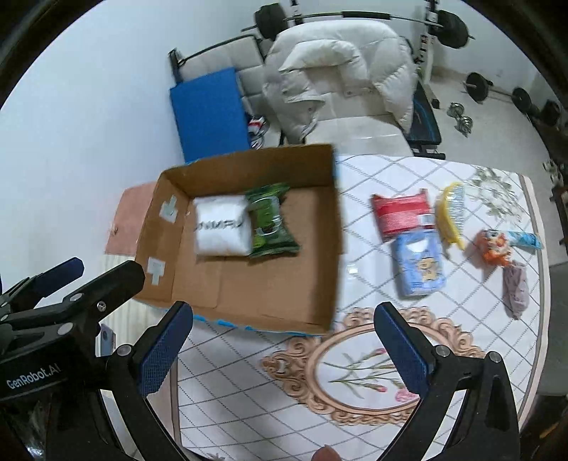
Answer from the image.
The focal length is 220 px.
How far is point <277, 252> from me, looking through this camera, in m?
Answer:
0.344 m
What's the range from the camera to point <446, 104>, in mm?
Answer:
1128 mm
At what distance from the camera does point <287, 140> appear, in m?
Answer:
0.878 m
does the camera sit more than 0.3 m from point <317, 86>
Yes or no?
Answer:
yes
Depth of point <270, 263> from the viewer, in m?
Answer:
0.367 m
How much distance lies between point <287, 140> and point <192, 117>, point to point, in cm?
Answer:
42.4 cm
